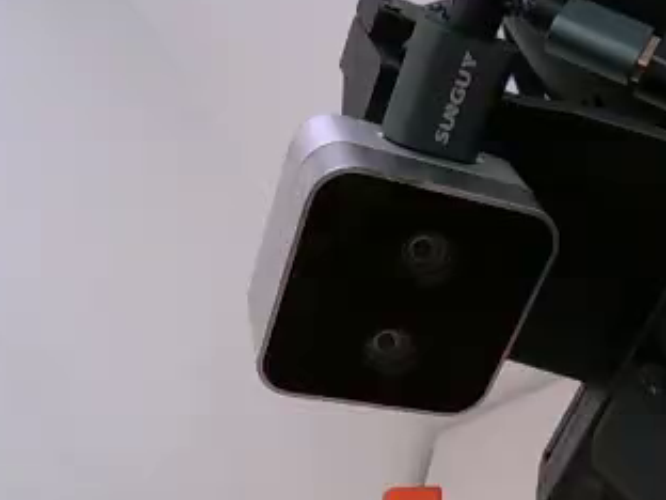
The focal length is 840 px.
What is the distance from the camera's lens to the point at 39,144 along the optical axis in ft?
2.337

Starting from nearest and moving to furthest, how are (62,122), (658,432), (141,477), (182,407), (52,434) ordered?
1. (658,432)
2. (52,434)
3. (141,477)
4. (182,407)
5. (62,122)

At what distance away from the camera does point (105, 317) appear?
26.15 inches

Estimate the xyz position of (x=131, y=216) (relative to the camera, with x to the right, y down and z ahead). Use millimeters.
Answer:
(-173, -26, 761)

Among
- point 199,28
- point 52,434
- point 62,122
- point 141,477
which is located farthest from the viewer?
point 199,28

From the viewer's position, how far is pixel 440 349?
0.138 meters

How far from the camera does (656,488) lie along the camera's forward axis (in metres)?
0.115

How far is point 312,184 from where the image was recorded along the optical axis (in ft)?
0.401

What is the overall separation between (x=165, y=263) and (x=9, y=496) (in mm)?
294

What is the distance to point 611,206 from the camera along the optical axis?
0.476 ft

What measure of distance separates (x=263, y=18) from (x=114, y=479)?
0.526 meters

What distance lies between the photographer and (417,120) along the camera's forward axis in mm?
127

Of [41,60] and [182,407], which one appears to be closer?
[182,407]

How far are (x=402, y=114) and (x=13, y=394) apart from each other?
19.33 inches

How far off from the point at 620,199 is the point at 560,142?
0.015m

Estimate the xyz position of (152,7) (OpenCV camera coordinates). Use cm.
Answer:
(-18.6, -25.2, 94.4)

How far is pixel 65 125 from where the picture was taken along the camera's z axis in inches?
29.67

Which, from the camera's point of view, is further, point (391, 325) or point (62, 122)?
point (62, 122)

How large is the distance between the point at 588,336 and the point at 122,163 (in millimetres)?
690

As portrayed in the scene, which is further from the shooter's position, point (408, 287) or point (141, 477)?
point (141, 477)

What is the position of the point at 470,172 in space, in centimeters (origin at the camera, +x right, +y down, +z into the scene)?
(2.1, -1.2, 13.0)

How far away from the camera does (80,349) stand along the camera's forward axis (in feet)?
2.045
